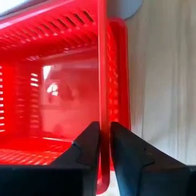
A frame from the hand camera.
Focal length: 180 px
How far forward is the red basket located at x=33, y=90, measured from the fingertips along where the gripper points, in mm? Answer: Roughly 166 mm ahead of the tips.
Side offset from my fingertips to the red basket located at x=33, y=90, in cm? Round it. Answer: It comes to 10 cm to the left.
